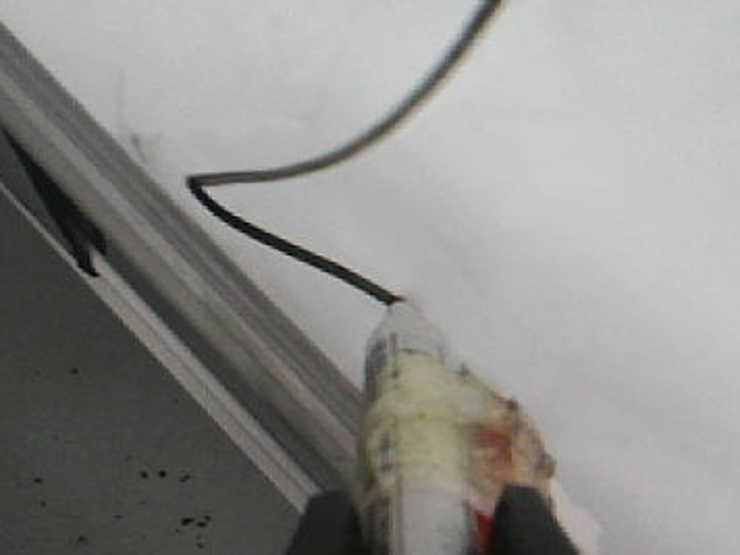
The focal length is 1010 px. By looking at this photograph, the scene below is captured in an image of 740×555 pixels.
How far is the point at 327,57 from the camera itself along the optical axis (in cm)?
19.7

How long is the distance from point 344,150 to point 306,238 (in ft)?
0.073

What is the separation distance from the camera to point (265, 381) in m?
0.223

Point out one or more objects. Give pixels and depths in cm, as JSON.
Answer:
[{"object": "marker", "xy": [423, 504], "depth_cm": 10.6}]

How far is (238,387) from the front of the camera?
0.231 meters

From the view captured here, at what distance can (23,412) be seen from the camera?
1.116 m

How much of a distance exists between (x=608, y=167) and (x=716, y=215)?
20mm

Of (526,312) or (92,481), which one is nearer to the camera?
(526,312)

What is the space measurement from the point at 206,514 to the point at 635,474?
3.109 feet

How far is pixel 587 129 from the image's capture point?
0.169 m

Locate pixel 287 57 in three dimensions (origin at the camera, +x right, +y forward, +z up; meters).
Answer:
(-0.016, 0.203, 0.043)

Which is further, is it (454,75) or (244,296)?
(244,296)

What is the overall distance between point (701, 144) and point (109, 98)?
0.137 metres

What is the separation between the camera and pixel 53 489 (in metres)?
1.090

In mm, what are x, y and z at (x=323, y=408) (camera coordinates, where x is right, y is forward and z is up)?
(-10, 218, -28)

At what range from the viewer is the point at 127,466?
3.600ft

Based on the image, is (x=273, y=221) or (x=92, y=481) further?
(x=92, y=481)

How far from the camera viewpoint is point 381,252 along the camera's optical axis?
203 mm
